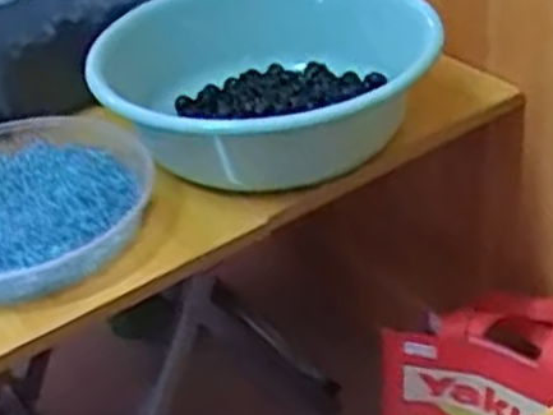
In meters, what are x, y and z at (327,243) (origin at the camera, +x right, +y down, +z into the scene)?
(0.056, 0.039, 1.040)

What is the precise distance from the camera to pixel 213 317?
1.09 meters

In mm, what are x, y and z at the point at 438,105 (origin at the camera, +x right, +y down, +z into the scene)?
(140, -88, 822)

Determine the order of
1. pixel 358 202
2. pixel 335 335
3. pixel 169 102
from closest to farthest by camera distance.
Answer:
1. pixel 169 102
2. pixel 358 202
3. pixel 335 335

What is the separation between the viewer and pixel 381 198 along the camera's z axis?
3.287 ft

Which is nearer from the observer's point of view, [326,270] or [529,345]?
[529,345]

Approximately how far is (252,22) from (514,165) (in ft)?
1.02

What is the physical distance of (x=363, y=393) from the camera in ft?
3.83

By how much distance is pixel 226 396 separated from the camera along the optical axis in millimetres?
1155

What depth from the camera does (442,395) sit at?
0.95m

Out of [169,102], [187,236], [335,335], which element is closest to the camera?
[187,236]

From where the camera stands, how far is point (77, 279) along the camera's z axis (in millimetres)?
730

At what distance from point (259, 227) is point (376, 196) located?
255 millimetres

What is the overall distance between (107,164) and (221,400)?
0.45 meters

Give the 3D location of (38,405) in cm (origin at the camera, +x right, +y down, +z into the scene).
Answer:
(-29.8, 24.9, 121.8)

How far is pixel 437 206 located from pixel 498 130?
0.383 feet

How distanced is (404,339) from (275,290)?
0.19 m

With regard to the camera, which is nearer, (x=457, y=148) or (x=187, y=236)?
(x=187, y=236)

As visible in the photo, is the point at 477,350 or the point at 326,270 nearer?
the point at 477,350

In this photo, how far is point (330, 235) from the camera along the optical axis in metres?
1.03

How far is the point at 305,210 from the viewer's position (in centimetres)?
79.1

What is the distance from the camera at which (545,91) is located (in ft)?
2.92

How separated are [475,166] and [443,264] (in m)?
0.14
